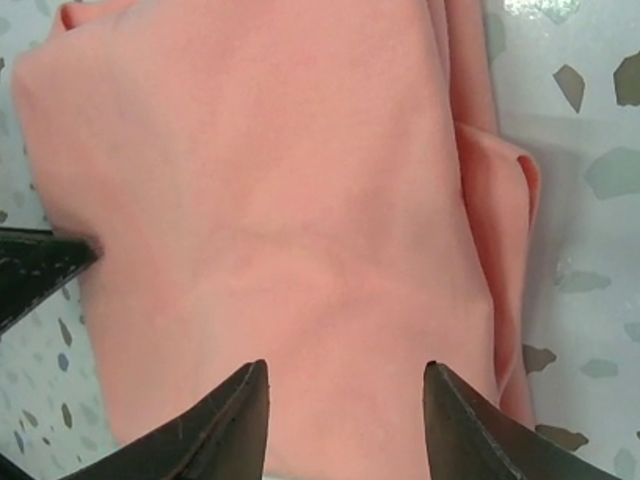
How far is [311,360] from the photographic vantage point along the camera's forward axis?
0.770 ft

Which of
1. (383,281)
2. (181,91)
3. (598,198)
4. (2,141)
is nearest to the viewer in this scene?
(598,198)

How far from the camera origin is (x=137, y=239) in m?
0.291

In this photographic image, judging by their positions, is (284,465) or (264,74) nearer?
(264,74)

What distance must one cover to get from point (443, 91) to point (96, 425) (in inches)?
13.37

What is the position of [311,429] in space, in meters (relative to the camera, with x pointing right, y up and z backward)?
(-0.003, -0.074, -0.236)

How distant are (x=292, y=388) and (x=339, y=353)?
2.8 centimetres

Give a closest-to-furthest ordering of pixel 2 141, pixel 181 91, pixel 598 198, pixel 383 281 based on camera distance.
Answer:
pixel 598 198 < pixel 383 281 < pixel 181 91 < pixel 2 141

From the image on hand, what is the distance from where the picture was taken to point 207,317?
0.898 feet

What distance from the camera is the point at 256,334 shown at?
0.253 m

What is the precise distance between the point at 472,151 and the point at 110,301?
0.672ft

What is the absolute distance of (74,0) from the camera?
0.320 meters

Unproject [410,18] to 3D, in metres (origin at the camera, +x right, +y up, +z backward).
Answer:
(0.026, 0.063, -0.183)

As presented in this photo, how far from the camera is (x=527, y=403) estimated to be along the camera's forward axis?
0.678ft

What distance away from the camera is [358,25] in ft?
0.644

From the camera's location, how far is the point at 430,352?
0.681ft

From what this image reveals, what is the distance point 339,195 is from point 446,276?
1.83 inches

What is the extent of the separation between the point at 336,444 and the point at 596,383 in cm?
9.7

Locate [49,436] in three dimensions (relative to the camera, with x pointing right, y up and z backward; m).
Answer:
(-0.205, -0.149, -0.463)

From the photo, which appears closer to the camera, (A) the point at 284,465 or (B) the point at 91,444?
(A) the point at 284,465

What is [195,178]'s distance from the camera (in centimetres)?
25.1

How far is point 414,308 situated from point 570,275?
0.052 meters

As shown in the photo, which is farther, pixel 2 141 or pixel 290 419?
pixel 2 141
